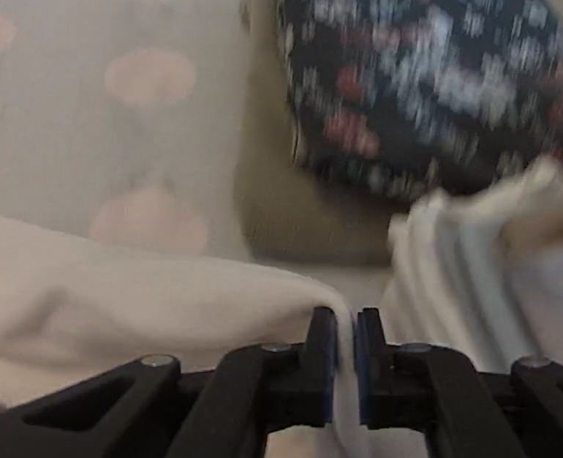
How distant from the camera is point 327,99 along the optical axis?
0.292 metres

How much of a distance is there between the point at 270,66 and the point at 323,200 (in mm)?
117

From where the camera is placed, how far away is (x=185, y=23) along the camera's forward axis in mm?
469

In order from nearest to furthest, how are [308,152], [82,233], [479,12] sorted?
[308,152], [82,233], [479,12]

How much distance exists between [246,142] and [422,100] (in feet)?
0.353

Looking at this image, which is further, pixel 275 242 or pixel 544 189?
pixel 275 242

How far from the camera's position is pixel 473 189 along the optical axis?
11.42 inches

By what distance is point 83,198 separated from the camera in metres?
0.341

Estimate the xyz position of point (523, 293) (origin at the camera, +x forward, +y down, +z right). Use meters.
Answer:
(0.190, 0.025, 0.090)

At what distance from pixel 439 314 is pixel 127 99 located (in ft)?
0.949

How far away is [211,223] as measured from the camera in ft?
1.123

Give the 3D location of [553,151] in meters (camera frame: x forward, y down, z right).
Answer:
(0.317, -0.049, 0.173)

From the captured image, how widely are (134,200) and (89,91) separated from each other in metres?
0.118

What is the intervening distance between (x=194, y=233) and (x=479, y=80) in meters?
0.206

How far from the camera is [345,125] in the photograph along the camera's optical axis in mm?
285

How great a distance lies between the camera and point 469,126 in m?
0.303

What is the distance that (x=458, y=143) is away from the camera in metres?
0.296

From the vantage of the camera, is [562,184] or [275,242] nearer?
[562,184]

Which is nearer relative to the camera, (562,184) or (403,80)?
(562,184)

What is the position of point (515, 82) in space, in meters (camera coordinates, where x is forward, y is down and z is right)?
(0.336, -0.098, 0.157)

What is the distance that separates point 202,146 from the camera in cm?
38.0

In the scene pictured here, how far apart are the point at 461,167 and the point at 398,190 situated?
39 millimetres

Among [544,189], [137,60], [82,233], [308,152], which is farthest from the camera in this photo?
[137,60]
